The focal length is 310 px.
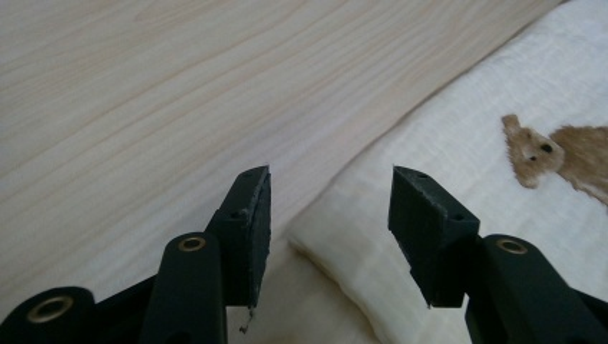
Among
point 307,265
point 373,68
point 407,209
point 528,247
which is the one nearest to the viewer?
point 528,247

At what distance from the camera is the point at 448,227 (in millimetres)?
70

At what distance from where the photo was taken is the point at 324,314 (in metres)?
0.12

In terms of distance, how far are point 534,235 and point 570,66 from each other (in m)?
0.12

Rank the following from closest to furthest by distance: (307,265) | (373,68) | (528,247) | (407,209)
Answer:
(528,247), (407,209), (307,265), (373,68)

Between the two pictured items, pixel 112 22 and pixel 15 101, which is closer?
pixel 15 101

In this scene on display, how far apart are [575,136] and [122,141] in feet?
0.76

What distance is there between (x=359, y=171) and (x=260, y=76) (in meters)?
0.07

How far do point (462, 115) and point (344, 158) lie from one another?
0.07 m

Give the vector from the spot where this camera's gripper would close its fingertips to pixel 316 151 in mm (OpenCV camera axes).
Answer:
(-4, -18, 37)

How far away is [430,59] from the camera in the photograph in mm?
184

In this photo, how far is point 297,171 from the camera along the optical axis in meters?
0.14

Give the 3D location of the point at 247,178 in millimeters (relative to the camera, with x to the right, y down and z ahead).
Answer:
(-17, 2, 94)

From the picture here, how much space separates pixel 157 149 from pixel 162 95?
3.2cm

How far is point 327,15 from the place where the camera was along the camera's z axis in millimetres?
194

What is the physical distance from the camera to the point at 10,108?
0.15 meters

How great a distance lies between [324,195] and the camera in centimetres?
14.1

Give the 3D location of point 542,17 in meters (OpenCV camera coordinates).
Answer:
(0.160, -0.104, 0.207)

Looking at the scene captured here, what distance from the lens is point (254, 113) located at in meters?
0.16

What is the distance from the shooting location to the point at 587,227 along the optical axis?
0.14m

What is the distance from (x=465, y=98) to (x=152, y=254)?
0.17 metres

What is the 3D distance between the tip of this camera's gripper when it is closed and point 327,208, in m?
0.03

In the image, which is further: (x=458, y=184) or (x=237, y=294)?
(x=458, y=184)

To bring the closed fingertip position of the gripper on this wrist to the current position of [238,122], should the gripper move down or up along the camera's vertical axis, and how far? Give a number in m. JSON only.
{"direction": "up", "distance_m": 0.032}

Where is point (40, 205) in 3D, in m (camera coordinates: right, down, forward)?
(-0.111, 0.014, 0.131)

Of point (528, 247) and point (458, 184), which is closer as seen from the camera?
point (528, 247)

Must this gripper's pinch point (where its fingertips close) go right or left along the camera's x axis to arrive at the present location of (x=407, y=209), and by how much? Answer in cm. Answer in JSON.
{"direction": "right", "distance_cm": 2.0}
